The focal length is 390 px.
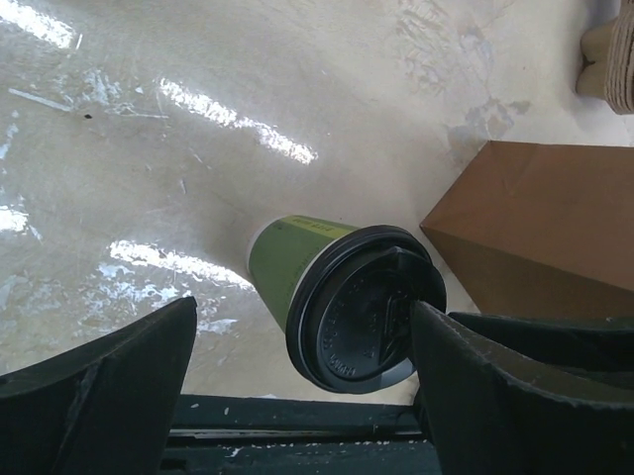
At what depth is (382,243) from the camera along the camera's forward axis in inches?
7.33

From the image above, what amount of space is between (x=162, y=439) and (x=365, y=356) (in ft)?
0.341

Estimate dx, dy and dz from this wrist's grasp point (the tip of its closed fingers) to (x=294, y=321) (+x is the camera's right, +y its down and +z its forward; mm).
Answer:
(-5, 13, 30)

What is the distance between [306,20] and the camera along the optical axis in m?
0.253

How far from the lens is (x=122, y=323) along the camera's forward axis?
0.244 m

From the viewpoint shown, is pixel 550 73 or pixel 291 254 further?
pixel 550 73

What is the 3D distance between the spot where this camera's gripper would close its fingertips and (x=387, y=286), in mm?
56

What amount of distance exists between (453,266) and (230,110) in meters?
0.254

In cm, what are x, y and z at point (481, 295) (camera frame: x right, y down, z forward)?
(15.9, 5.5, 38.6)

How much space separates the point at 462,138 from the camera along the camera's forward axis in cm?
35.1

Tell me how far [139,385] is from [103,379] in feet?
0.059

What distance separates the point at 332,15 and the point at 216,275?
195mm

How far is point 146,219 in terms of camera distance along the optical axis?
236 mm

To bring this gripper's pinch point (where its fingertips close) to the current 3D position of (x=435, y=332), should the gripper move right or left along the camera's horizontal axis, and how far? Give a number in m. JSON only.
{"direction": "right", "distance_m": 0.041}

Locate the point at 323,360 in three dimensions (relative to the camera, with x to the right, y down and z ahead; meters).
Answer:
(0.000, 0.056, 0.181)

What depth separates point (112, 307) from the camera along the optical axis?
0.783 ft

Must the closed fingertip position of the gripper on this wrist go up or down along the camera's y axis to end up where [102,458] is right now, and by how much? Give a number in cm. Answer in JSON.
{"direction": "down", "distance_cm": 2.3}

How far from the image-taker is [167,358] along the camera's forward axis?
0.118 meters

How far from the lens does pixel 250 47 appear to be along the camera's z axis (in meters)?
0.240

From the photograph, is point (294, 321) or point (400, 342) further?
point (400, 342)

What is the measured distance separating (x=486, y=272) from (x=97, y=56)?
316 millimetres

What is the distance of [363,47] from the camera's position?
0.278m

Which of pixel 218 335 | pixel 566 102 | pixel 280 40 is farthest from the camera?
pixel 566 102

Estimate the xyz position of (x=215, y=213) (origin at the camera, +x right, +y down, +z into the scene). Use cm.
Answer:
(-7.2, -1.8, 25.6)

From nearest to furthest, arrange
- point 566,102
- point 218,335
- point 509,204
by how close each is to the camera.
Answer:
point 218,335, point 509,204, point 566,102

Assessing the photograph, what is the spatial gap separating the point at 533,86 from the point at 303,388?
0.366m
